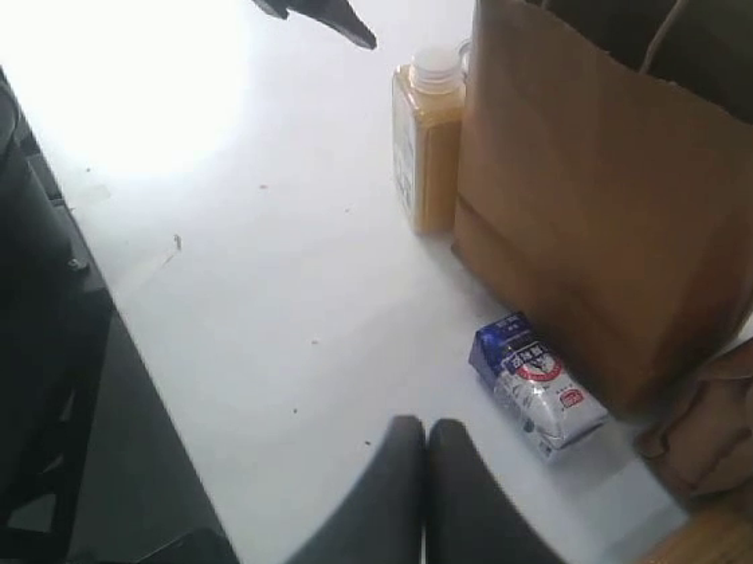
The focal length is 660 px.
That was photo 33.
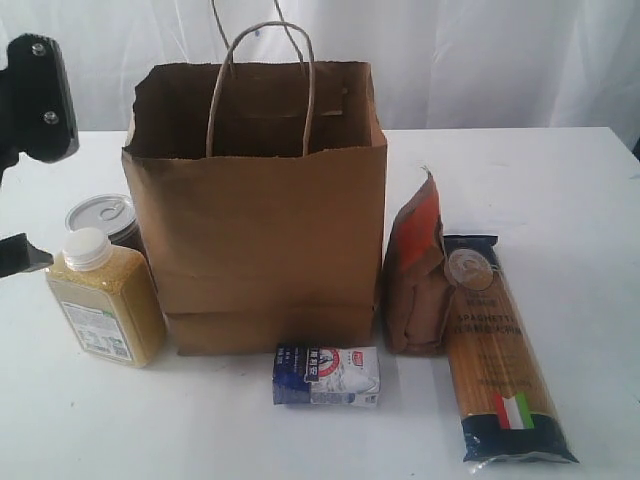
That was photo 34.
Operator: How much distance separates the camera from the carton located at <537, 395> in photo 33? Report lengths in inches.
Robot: ~18.0 inches
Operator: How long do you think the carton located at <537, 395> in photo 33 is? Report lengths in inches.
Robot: ~4.2 inches
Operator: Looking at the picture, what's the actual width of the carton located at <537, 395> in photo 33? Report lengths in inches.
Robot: ~2.1 inches
